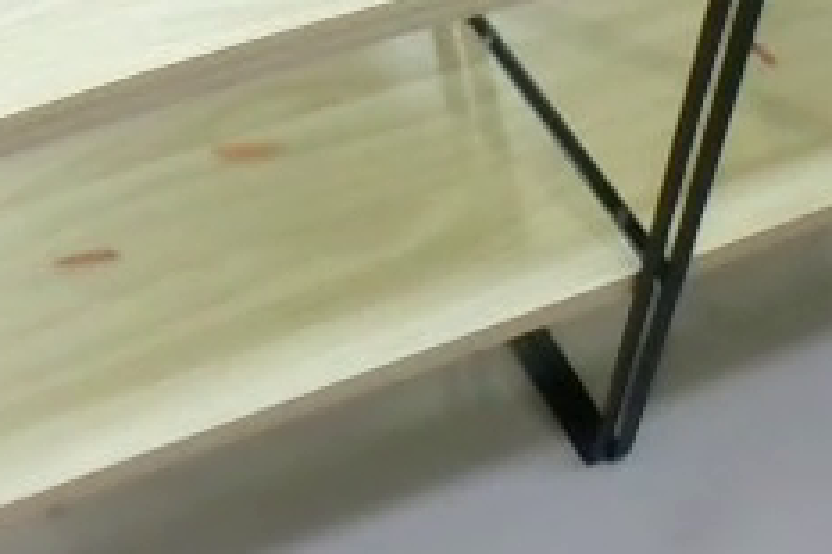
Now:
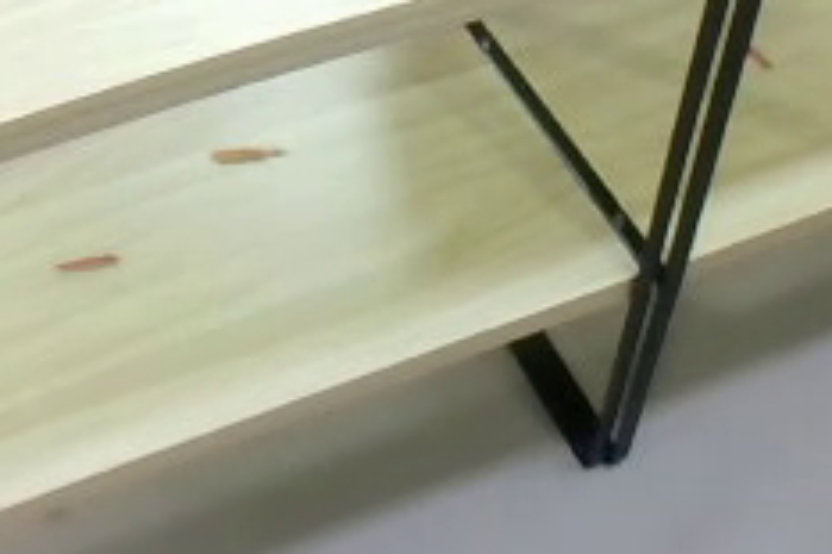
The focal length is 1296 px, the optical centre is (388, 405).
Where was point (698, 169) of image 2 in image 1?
[701, 165]
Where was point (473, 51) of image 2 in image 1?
[475, 47]
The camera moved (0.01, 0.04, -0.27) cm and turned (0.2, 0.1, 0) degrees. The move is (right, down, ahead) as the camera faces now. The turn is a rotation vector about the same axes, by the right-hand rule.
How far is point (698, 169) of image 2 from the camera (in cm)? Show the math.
Same point in image 1: (701, 165)
Lens distortion: too large to triangulate
Depth: about 48.3 cm
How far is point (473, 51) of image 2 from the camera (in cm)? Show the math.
Same point in image 1: (475, 47)
Lens distortion: too large to triangulate
Depth: about 61.5 cm
